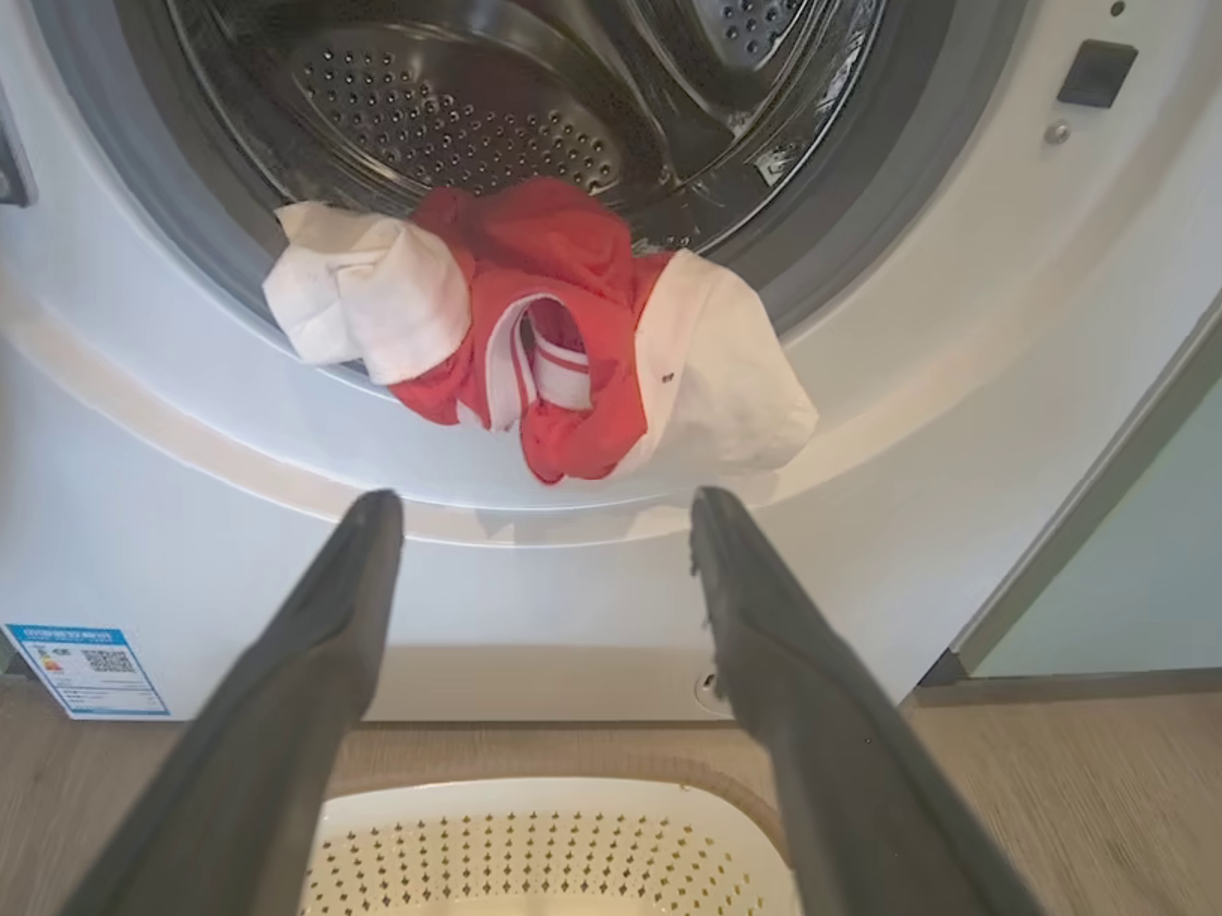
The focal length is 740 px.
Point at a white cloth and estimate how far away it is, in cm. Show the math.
Position in the image: (369, 303)
Opposite edges: (354, 359), (383, 218)
Size in pixels = sqrt((383 - 354)^2 + (359 - 218)^2) = 144 px
Actual size: about 6.0 cm
Distance from the camera = focal length * actual size / size in pixels = 740 * 6.0 / 144 = 30.8 cm
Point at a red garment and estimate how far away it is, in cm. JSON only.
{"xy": [543, 246], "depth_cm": 32.9}
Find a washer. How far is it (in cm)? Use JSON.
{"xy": [988, 236], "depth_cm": 30.5}
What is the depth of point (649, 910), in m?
0.463
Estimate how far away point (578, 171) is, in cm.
64.0
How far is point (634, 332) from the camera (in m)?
0.289
